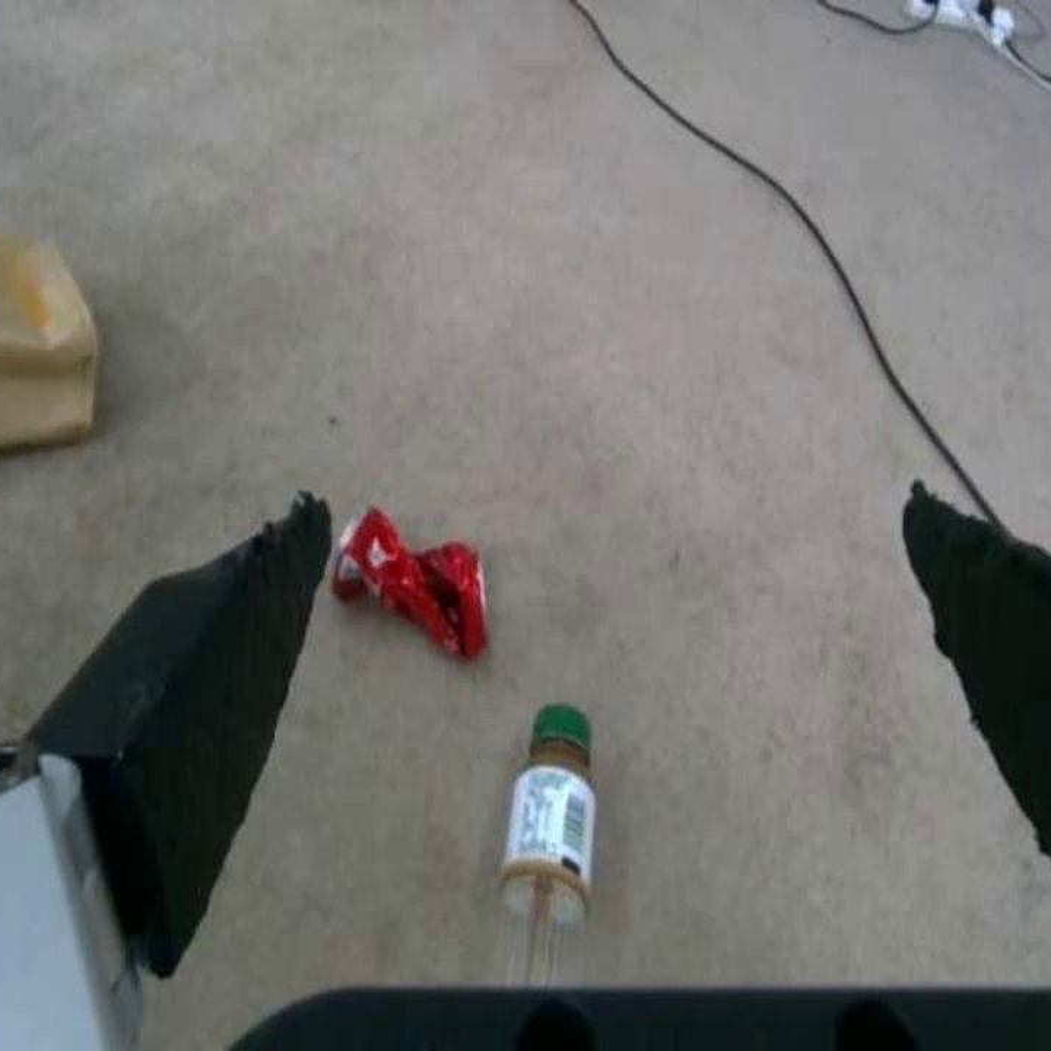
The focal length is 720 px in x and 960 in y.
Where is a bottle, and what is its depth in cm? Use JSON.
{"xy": [546, 873], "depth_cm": 39.9}
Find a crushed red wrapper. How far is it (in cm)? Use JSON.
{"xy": [434, 588], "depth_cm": 50.6}
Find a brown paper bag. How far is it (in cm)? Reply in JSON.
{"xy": [21, 333], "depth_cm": 54.1}
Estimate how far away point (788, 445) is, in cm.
70.2
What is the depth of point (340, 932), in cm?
41.4
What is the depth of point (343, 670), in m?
0.502
